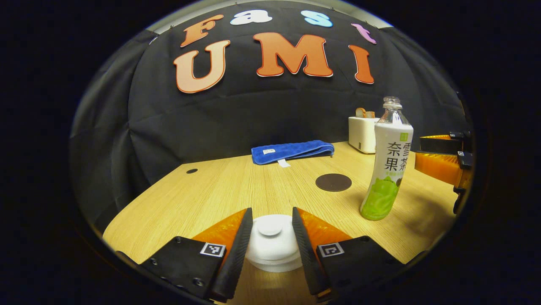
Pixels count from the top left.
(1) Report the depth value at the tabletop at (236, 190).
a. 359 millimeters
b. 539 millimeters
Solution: a
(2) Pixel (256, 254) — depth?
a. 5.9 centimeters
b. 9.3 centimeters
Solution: b
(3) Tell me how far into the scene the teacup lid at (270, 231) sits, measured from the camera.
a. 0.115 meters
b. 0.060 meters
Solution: a
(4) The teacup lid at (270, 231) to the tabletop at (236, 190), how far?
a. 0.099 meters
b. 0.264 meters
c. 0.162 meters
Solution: b
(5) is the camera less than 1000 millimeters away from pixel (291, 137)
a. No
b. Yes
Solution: b
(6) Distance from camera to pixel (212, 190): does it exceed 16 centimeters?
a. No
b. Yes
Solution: b
